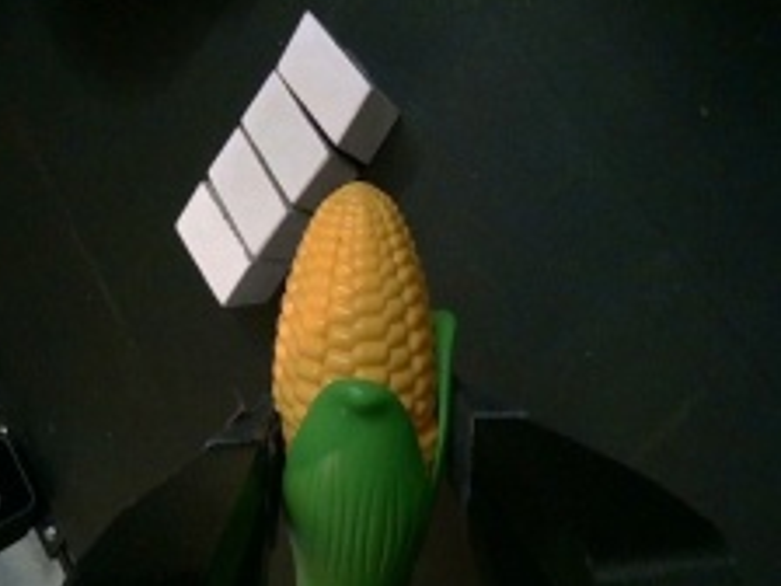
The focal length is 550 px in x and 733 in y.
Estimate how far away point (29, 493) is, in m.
0.32
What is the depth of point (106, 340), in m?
0.29
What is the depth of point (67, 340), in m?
0.30
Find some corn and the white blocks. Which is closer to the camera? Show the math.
Corn: pixel (353, 357), depth: about 10.4 cm
White blocks: pixel (280, 148), depth: about 20.8 cm
Comparison: 10.4 < 20.8
Closer to the camera: corn
